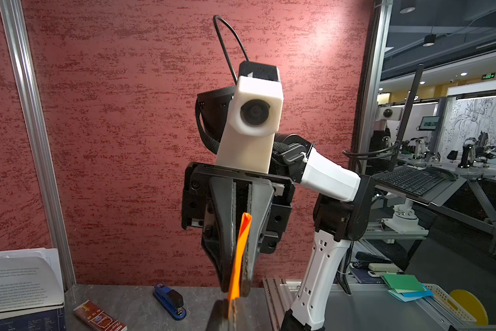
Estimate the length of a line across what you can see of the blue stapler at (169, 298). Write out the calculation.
True size ≈ 14.4 cm
Edge pixels: (157, 284), (185, 316)
Size in pixels = √((185 − 157)² + (316 − 284)²) = 43 px
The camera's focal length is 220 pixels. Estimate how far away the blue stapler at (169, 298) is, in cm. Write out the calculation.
Depth = focal length × true size ÷ size in pixels = 220 × 14.4 ÷ 43 = 73.7 cm
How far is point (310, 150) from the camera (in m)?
0.327
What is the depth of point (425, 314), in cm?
69.0
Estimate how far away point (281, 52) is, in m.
0.650
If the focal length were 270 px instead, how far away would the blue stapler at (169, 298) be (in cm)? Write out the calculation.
Depth = focal length × true size ÷ size in pixels = 270 × 14.4 ÷ 43 = 90.4 cm
